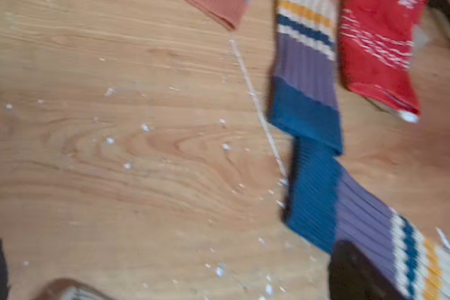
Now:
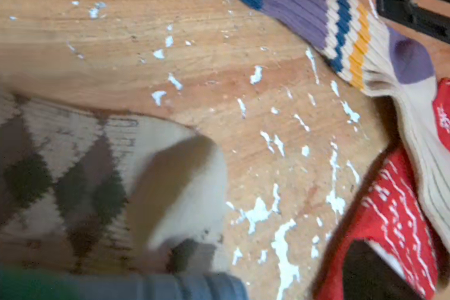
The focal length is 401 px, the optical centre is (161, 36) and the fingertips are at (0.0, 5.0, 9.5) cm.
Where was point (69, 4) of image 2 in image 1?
[204, 267]
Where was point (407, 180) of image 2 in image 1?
out of view
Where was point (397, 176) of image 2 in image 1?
out of view
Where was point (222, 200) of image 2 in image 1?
out of view
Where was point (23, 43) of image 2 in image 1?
[180, 298]
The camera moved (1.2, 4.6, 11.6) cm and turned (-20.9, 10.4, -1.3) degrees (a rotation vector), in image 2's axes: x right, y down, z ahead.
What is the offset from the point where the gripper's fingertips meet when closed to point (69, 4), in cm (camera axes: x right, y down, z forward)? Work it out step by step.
In image 1: (204, 267)
Lens distortion: small, but non-square pixels can throw off triangulation
Estimated depth ≈ 14.7 cm
Right of the camera = (x - centre x) · depth / focal length = (69 - 161) · 14.7 / 401 = -3.4 cm
Down from the camera = (y - centre y) · depth / focal length = (4 - 36) · 14.7 / 401 = -1.2 cm
Offset = (right, down, depth) - fingertips = (-3.4, -1.2, 14.7) - (0.0, 5.0, 9.5) = (-3.4, -6.2, 5.2) cm
Between the fingers? no
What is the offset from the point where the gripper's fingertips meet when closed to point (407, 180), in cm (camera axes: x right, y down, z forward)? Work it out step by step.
In image 1: out of view, so can't triangulate
Estimated depth ≈ 25.4 cm
Right of the camera ≈ 15.6 cm
Down from the camera ≈ 8.6 cm
Offset = (right, down, depth) - fingertips = (15.6, 8.6, 25.4) - (0.0, 5.0, 9.5) = (15.6, 3.6, 15.9) cm
Between the fingers? no
